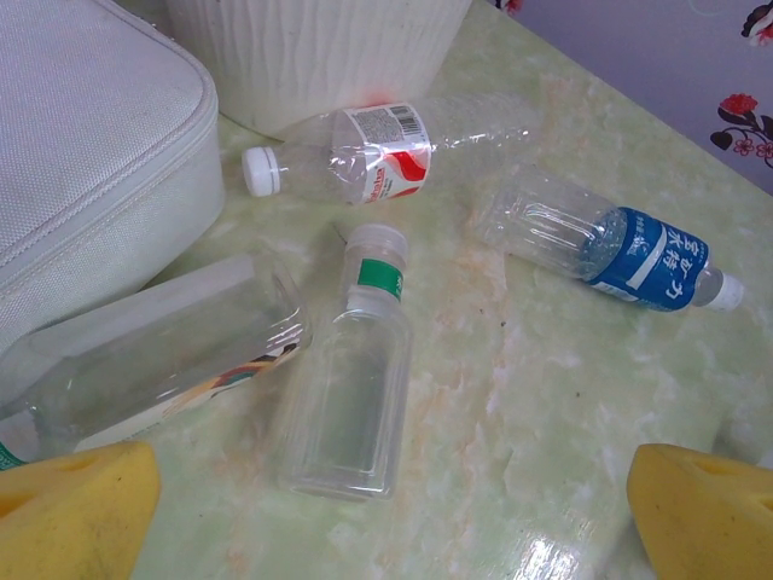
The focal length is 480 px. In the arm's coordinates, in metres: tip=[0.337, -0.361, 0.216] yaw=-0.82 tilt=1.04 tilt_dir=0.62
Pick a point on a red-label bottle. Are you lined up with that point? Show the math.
Red-label bottle: at (382, 151)
Where the gripper would land if it went straight down: (315, 510)
Error right in the image ≈ 0.020 m
Error up in the image ≈ 0.212 m
Image right, in the arm's axes = (cos(yaw), sin(yaw)) = (cos(-0.82), sin(-0.82)) = (0.682, -0.731)
Image up, in the arm's axes = (-sin(yaw), cos(yaw)) = (0.731, 0.682)
Move = error right × image right + error up × image up = 0.020 × (0.682, -0.731) + 0.212 × (0.731, 0.682) = (0.169, 0.130) m
Goal = tip + move = (0.337, -0.361) + (0.169, 0.130) = (0.506, -0.231) m
Length of the move = √(0.169² + 0.130²) = 0.213 m
Lined up (within 0.02 m)? 0.213 ≥ 0.02, so no
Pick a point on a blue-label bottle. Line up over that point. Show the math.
Blue-label bottle: at (646, 260)
Where the gripper would land if it went straight down: (315, 510)
Error right in the image ≈ 0.212 m
Error up in the image ≈ 0.162 m
Image right, in the arm's axes = (cos(yaw), sin(yaw)) = (cos(-0.82), sin(-0.82)) = (0.682, -0.731)
Image up, in the arm's axes = (-sin(yaw), cos(yaw)) = (0.731, 0.682)
Move = error right × image right + error up × image up = 0.212 × (0.682, -0.731) + 0.162 × (0.731, 0.682) = (0.263, -0.044) m
Goal = tip + move = (0.337, -0.361) + (0.263, -0.044) = (0.600, -0.405) m
Length of the move = √(0.263² + (-0.044)²) = 0.267 m
Lined up before the move (within 0.02 m)? 0.267 ≥ 0.02, so no
